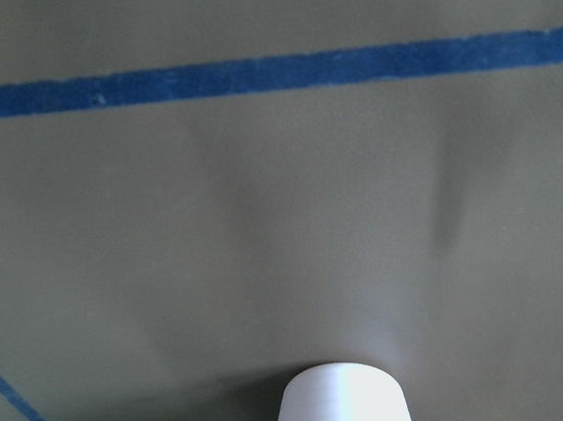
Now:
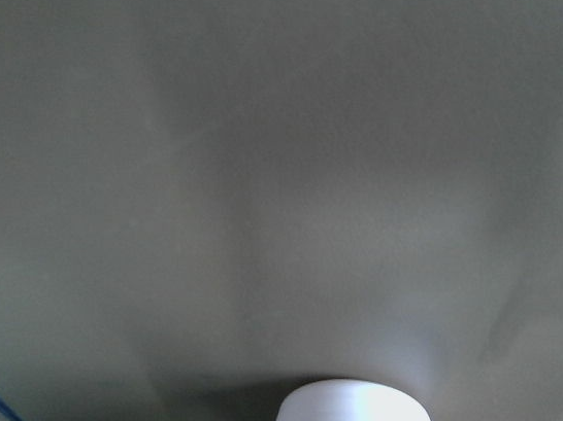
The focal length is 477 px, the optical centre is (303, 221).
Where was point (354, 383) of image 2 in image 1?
[337, 366]
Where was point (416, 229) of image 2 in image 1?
[351, 237]
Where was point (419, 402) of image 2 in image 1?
[391, 375]
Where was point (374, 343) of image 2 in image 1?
[345, 329]
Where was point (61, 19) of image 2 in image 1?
[96, 136]
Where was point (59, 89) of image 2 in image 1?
[96, 178]
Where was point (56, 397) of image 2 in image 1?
[100, 420]
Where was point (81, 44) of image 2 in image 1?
[110, 149]
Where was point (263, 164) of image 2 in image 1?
[238, 208]
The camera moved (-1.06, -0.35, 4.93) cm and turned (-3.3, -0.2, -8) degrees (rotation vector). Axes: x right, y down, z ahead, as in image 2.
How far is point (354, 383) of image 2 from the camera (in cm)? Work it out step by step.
Match in image 1: (337, 366)
Lens distortion: small
With the camera's turn undone = (337, 366) rotated by (3.3, 0.2, 8) degrees = (320, 340)
Disparity in y = 340 - 383 = -43 px
Pixels from centre = 340 - 221 = 119 px
Depth = (focal length · move down - pixels from centre · move ahead) / disparity = (477 · (-0.35) - 119 · 4.93) / (-43) = (-166.95 - 586.67) / (-43) = -753.62 / (-43) = 17.5 cm
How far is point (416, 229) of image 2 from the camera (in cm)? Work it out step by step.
Match in image 1: (351, 237)
Lens distortion: small
With the camera's turn undone = (351, 237) rotated by (3.3, 0.2, 8) degrees = (352, 216)
Disparity in x = 352 - 416 = -64 px
Pixels from centre = 352 - 303 = 49 px
Depth = (focal length · move right - pixels from centre · move ahead) / disparity = (477 · (-1.06) - 49 · 4.93) / (-64) = (-505.62 - 241.57) / (-64) = -747.19 / (-64) = 11.7 cm
